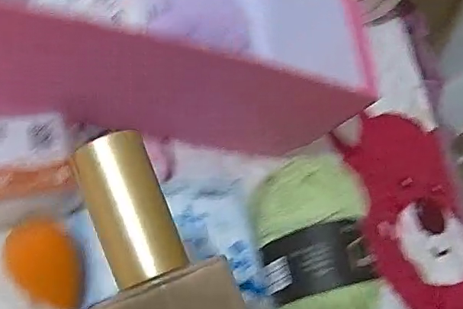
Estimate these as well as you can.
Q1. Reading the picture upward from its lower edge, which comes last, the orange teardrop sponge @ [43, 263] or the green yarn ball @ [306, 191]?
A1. the green yarn ball

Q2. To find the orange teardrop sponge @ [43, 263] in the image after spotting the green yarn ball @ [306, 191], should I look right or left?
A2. left

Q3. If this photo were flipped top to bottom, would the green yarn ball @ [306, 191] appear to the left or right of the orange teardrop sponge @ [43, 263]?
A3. right

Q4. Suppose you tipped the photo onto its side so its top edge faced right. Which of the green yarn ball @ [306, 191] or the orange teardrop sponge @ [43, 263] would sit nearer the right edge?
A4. the green yarn ball

